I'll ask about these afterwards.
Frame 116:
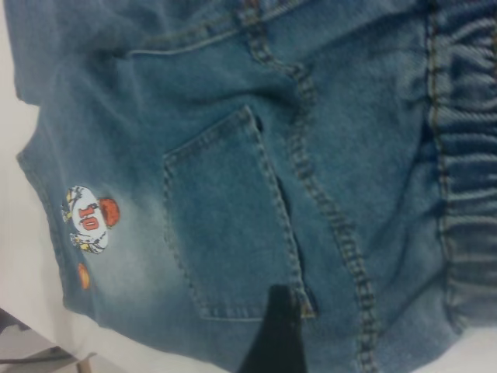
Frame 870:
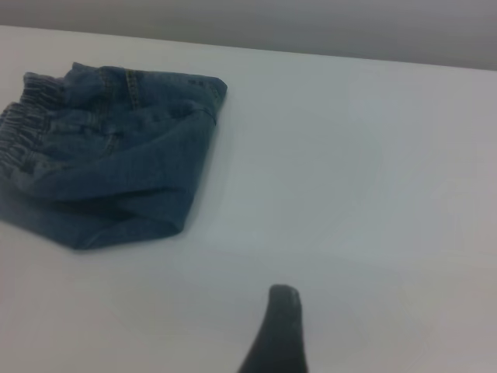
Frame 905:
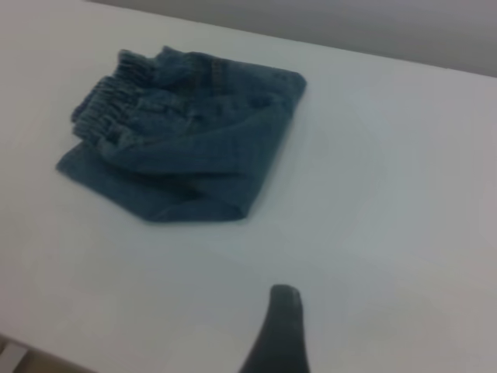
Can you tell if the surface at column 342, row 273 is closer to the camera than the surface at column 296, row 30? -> yep
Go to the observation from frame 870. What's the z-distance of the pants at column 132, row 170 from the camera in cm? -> The range from the camera to the pants at column 132, row 170 is 52.1 cm.
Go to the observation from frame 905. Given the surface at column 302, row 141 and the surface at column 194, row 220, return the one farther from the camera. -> Checking the surface at column 302, row 141 against the surface at column 194, row 220, the farther from the camera turns out to be the surface at column 302, row 141.
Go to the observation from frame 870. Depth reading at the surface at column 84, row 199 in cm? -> The range from the camera to the surface at column 84, row 199 is 50.9 cm.
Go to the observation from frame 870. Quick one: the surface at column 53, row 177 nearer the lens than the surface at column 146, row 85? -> yep
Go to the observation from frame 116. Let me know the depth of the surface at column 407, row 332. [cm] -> The surface at column 407, row 332 is at a depth of 18.8 cm.
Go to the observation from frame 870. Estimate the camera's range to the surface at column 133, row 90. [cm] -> The distance between the lens and the surface at column 133, row 90 is 61.3 cm.
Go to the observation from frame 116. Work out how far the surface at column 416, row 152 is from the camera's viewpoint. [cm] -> From the lens, the surface at column 416, row 152 is about 16.9 cm away.
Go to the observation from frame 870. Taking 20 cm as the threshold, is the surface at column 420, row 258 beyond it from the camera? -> yep
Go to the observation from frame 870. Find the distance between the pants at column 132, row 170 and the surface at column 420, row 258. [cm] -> The 3D distance between the pants at column 132, row 170 and the surface at column 420, row 258 comes to 31.8 cm.
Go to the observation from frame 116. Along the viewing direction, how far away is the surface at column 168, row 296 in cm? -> The estimated depth of the surface at column 168, row 296 from the camera is 33.2 cm.
